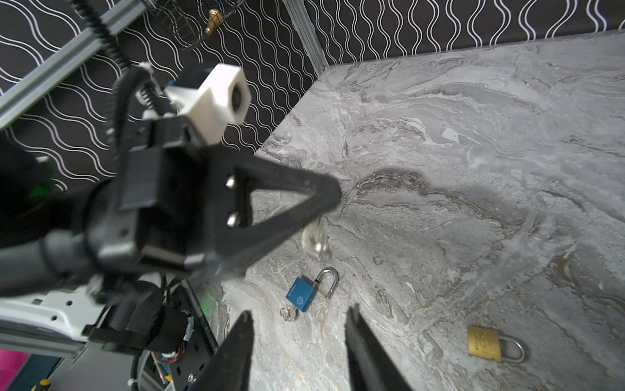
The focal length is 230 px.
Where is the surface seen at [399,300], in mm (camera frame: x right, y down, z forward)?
(106, 122, 290)

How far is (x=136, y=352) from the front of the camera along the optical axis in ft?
1.02

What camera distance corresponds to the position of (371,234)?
355 millimetres

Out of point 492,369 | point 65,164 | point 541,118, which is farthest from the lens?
point 65,164

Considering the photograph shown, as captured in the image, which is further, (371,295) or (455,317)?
(371,295)

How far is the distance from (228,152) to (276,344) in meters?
0.30

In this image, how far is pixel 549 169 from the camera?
0.30 metres

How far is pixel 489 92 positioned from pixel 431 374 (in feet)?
1.35

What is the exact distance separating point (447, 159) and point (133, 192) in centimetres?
40.0

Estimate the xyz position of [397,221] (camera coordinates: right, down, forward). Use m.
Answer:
(0.125, 0.036, 0.348)

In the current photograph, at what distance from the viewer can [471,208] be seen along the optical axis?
12.30 inches

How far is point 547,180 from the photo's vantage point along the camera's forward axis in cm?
29.2

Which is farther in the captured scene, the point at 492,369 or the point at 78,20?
the point at 78,20

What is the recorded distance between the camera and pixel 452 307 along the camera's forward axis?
0.866 ft

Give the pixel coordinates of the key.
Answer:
(316,238)

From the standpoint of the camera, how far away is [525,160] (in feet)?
1.04

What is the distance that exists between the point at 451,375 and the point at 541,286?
12.3 cm

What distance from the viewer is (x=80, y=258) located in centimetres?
10.5
